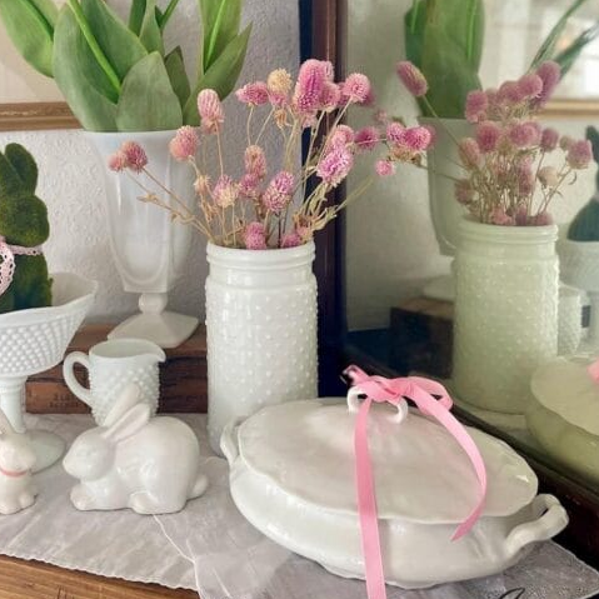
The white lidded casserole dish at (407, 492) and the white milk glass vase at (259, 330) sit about 24 centimetres from each other.
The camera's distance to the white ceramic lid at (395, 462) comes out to 90 centimetres.
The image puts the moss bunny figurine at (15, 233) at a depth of 109 centimetres.
